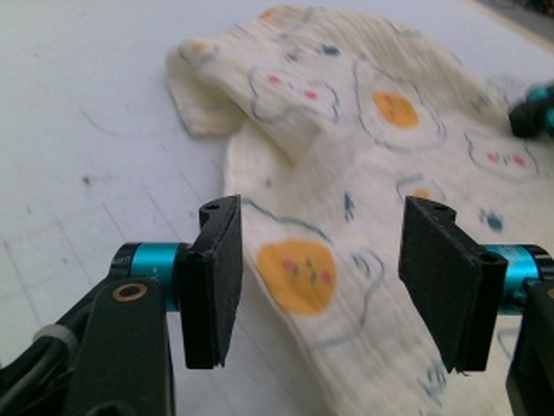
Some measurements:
Depth reading at the spot at pixel (x=222, y=195), in inches? Answer: 7.5 inches
How much is the distance from the spot at pixel (x=373, y=182) to the spot at pixel (x=452, y=110), in inches? Answer: 4.9 inches
The spot at pixel (x=324, y=255) and the spot at pixel (x=452, y=110): how much farther off is the second one, in inches? Answer: 4.4 inches
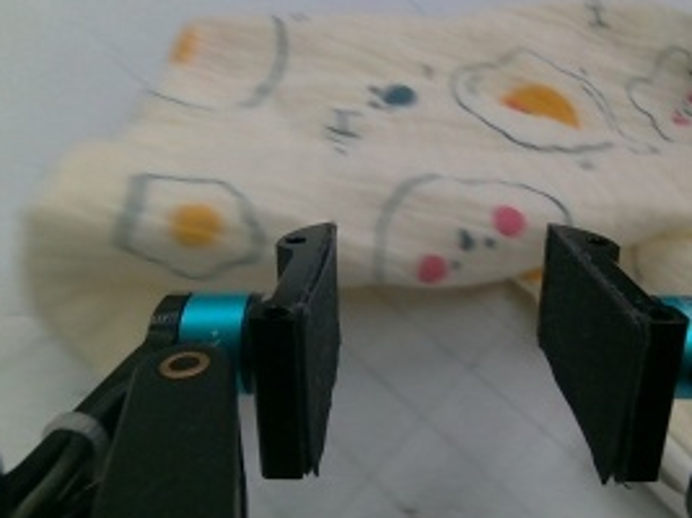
Depth reading at the spot at pixel (x=16, y=211), in inches? Answer: 6.6 inches
How much is the distance from the spot at pixel (x=301, y=102) to the spot at pixel (x=558, y=405), in inches? Answer: 4.6 inches
The spot at pixel (x=610, y=317) and the spot at pixel (x=286, y=86): how much farther off is the second one, in inches? Answer: 4.2 inches
